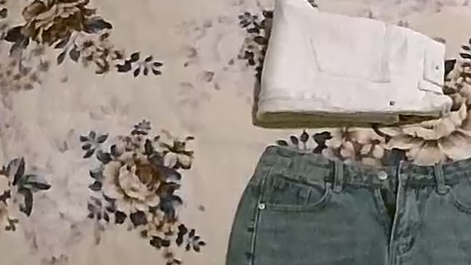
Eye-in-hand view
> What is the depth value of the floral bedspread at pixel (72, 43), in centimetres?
around 98.0 cm
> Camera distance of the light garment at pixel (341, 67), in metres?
around 0.896 m
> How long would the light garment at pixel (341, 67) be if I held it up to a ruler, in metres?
around 0.323 m
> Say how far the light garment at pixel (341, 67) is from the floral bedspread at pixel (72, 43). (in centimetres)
around 52.4 cm
